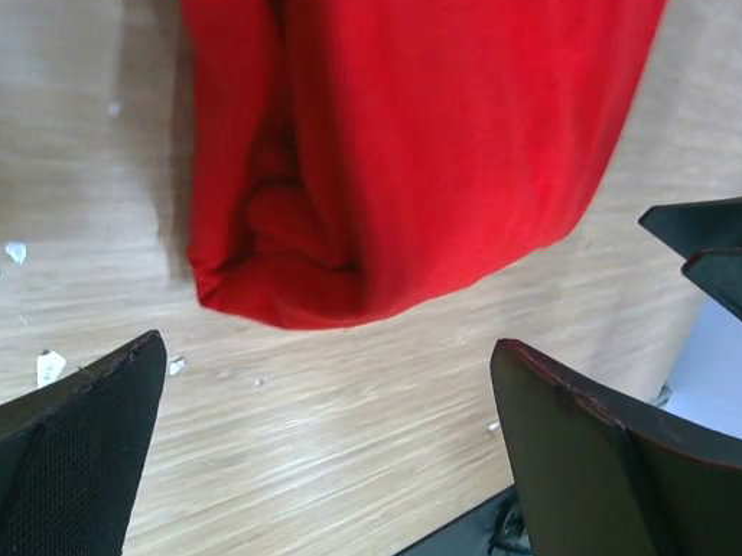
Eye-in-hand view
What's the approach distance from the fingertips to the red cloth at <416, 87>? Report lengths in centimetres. 7.5 cm.
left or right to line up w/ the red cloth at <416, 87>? Right.
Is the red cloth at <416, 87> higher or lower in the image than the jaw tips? Higher.
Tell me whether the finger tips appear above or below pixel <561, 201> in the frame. Below.
